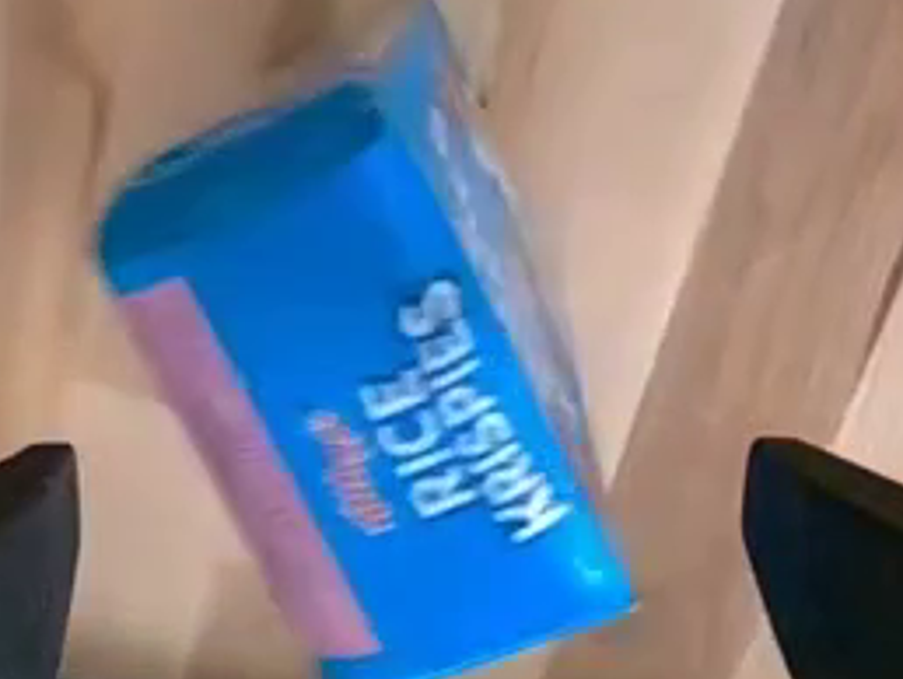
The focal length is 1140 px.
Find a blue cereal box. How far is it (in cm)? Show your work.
Position in the image: (365, 397)
Edge pixels: (258, 110), (475, 668)
Apparent span = √((475 - 258)² + (668 - 110)²) = 599 px
Physical span ≈ 7.4 cm
Depth = focal length · physical span / apparent span = 1140 · 7.4 / 599 = 14.1 cm
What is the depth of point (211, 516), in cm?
28.8
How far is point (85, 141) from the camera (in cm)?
26.0
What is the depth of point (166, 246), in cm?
13.0
